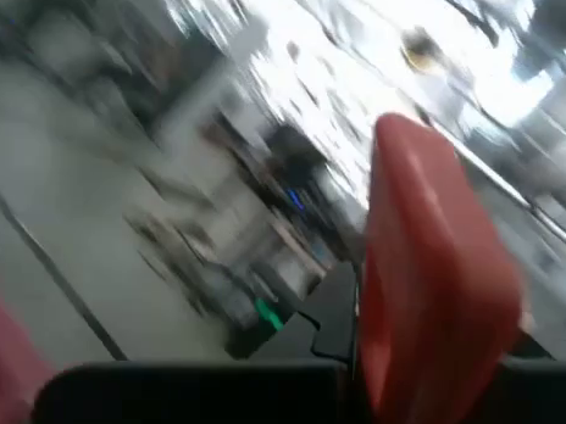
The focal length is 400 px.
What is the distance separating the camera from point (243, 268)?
324.2cm

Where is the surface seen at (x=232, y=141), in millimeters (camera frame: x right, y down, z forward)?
(-426, -602, 3463)

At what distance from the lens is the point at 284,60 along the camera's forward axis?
3.41 m

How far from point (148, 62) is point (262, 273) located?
7.097ft

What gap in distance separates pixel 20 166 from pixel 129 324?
1394 millimetres

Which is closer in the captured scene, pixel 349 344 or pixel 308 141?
pixel 349 344

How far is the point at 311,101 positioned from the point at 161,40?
4.909 feet

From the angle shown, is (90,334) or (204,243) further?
(204,243)

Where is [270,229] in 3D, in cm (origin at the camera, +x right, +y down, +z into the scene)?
(-9.7, 14.3, 327.0)

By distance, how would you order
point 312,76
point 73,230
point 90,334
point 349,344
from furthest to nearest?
point 312,76
point 73,230
point 90,334
point 349,344

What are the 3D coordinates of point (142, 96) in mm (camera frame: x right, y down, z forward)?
(-1241, -1024, 3638)

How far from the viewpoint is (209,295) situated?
3.26 metres

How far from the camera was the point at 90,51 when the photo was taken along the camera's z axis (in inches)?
147.67

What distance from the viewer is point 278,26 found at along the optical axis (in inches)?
135.28

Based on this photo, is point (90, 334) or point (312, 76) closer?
point (90, 334)

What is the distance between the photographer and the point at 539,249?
9.359ft

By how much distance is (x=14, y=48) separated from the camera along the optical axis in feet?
12.60

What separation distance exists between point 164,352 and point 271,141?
73.19 inches

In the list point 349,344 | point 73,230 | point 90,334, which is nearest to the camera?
point 349,344

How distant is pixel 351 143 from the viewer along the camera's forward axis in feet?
10.52

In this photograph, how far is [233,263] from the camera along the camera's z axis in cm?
326.9

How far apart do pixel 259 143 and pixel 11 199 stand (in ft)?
5.79

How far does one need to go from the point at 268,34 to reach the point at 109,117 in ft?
5.22
